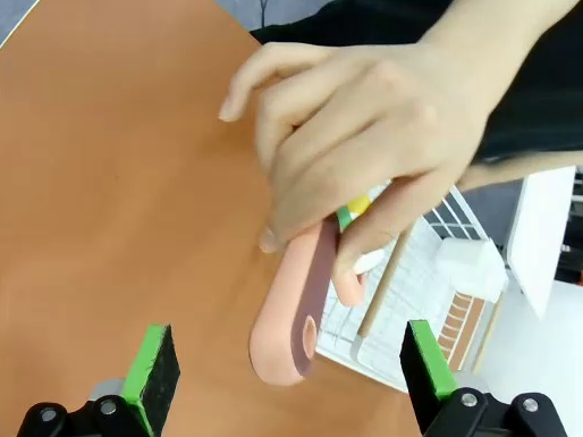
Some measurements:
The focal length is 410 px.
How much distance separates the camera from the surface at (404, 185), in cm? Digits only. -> 20.1
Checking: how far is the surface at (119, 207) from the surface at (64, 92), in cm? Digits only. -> 14.0
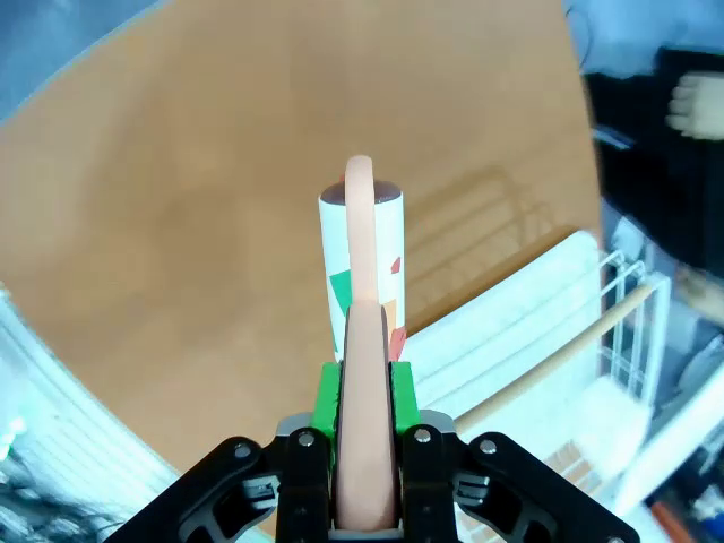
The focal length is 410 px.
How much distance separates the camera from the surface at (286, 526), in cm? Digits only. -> 7.5
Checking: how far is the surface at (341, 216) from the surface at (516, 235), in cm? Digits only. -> 29.8
